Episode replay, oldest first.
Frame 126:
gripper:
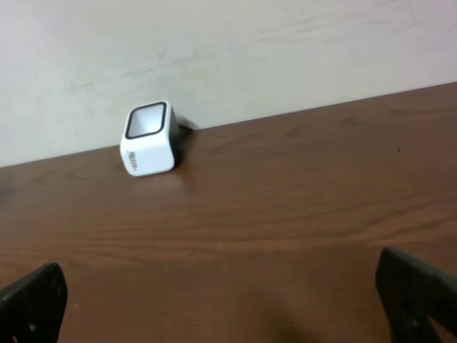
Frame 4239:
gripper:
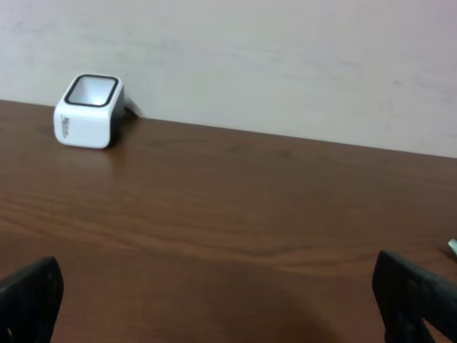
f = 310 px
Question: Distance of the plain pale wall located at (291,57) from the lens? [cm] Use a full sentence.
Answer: In this image, the depth of the plain pale wall located at (291,57) is roughly 55.4 cm.

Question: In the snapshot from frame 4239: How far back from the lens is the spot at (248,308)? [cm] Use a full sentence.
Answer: The spot at (248,308) is at a depth of 27.5 cm.

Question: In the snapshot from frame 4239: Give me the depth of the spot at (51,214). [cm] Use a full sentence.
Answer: From where the picture was taken, the spot at (51,214) is about 33.2 cm away.

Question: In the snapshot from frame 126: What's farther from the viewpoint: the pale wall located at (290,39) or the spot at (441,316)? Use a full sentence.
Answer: Seen from the camera, of the pale wall located at (290,39) and the spot at (441,316) the further one is the pale wall located at (290,39).

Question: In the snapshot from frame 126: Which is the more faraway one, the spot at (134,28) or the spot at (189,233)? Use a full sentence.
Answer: Between the spot at (134,28) and the spot at (189,233), the greater distance from the camera belongs to the spot at (134,28).

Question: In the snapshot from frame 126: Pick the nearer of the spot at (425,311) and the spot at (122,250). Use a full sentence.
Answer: Comparing how far the spot at (425,311) and the spot at (122,250) are from the camera, the nearer is the spot at (425,311).

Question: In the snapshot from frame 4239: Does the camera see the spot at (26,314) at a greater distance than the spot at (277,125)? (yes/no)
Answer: No.

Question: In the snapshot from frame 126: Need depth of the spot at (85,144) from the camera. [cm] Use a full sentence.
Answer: Measured from the camera, the spot at (85,144) is 65.9 cm away.

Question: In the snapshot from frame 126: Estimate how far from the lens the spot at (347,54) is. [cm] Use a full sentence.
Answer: The depth of the spot at (347,54) is 49.8 cm.

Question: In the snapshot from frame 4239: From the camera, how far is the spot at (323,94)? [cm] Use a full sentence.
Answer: The range from the camera to the spot at (323,94) is 58.6 cm.

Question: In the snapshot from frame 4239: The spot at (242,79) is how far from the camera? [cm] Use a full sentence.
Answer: The distance from the camera to the spot at (242,79) comes out to 57.7 cm.

